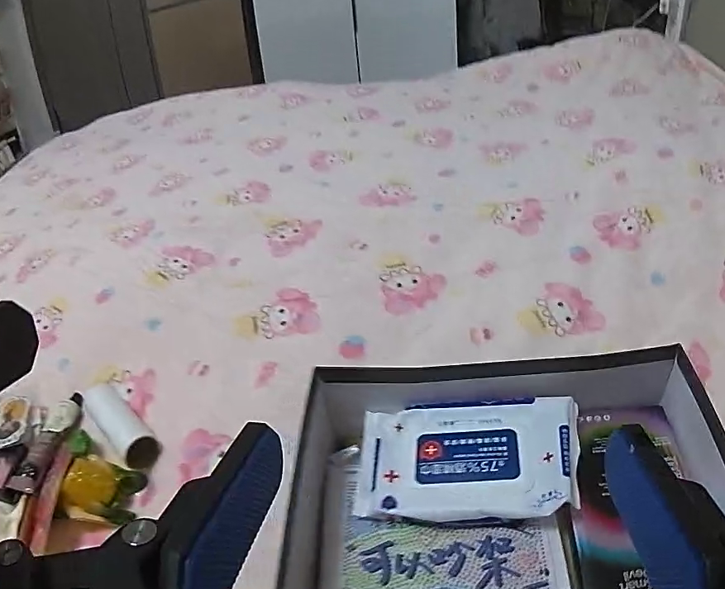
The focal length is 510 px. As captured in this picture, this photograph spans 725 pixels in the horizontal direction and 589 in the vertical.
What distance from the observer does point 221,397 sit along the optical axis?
0.488m

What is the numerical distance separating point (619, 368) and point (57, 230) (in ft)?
2.959

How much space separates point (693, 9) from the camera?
949 millimetres

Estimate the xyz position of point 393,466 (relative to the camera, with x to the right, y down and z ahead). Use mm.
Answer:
(20, 127, 361)

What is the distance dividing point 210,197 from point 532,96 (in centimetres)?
68.2

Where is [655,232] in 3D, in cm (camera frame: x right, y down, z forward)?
(36.2, -7.8, 55.6)

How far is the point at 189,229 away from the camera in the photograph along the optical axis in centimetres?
74.1

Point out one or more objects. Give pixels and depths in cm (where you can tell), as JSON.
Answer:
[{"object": "yellow packet", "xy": [90, 484], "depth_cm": 40.1}, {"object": "dark open box", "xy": [703, 415], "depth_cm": 30.3}, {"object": "dark colourful box", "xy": [621, 520]}, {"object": "white roll", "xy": [116, 421], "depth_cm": 44.8}]

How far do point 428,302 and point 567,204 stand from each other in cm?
27.0

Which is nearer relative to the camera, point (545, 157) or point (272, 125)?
point (545, 157)

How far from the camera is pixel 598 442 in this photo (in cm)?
36.3

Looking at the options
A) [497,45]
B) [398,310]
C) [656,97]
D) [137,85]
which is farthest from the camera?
[137,85]

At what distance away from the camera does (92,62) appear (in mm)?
2357

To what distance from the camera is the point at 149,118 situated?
3.979 ft

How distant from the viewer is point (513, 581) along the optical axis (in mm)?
287

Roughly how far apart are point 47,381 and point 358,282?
1.343 ft

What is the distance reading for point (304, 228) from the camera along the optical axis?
2.319ft

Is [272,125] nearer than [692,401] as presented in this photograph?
No
